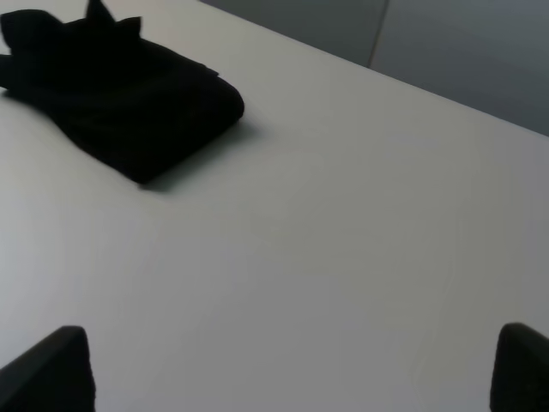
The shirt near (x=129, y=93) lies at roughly 545 mm from the camera.
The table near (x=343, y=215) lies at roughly 501 mm from the camera.
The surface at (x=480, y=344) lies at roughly 417 mm from the camera.
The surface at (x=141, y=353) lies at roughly 388 mm from the camera.
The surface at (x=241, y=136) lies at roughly 563 mm from the camera.
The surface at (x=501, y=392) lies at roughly 115 mm from the camera.
